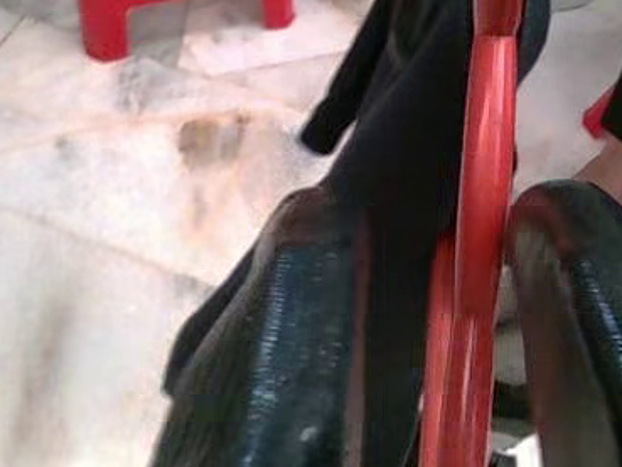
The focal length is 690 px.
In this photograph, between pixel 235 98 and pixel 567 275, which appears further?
pixel 235 98

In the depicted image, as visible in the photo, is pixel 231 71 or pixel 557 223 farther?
pixel 231 71

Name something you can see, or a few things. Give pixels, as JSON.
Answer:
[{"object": "red hanger", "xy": [472, 282]}]

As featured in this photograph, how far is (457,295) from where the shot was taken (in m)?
0.112

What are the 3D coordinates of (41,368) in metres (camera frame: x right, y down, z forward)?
(-0.313, 0.156, 0.850)

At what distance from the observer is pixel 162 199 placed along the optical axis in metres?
0.985

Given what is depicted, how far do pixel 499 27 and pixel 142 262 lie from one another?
2.860 feet

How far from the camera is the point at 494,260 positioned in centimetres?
10.6

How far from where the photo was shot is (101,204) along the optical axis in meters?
0.963

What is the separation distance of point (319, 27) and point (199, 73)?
243 mm

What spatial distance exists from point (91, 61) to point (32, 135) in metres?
0.158

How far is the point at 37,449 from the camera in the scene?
811 mm

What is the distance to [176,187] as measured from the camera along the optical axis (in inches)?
39.25

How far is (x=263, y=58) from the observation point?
1.140 meters

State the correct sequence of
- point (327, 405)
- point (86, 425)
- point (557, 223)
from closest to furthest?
point (327, 405) → point (557, 223) → point (86, 425)

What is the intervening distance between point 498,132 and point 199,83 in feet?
3.374

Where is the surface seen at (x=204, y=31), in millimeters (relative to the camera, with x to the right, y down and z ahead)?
(-177, -341, 1141)

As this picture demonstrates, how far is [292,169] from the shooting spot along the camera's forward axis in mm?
1047
